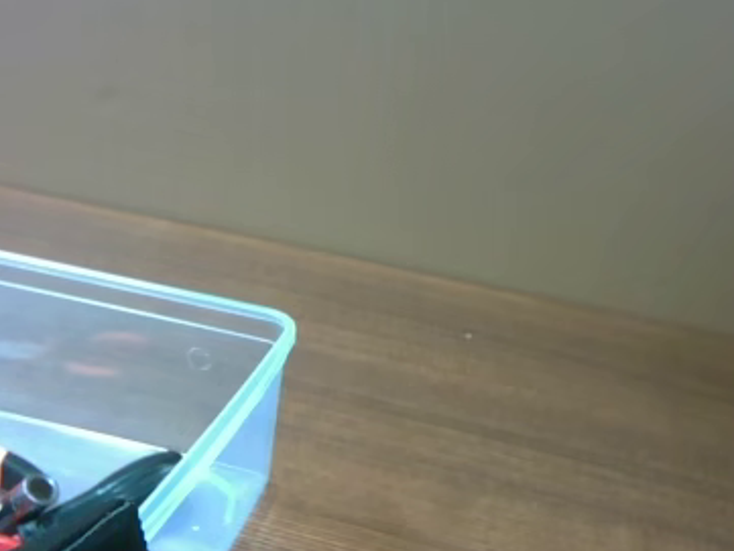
Please determine whether the surface at <273, 411> is closer to the camera than the surface at <584, 29>. Yes.
What is the depth value of the surface at <192, 281>, in inches? The camera is 22.9 inches from the surface at <192, 281>.
Please tell me the depth of the surface at <505, 257> as seen from the camera. Give it in inches. Looks like 24.5 inches.
Does the surface at <47, 440> lie farther from the camera than the surface at <545, 3>? No.
For this image, determine the depth of the surface at <411, 523>. Give it in inches. About 13.6 inches from the camera.
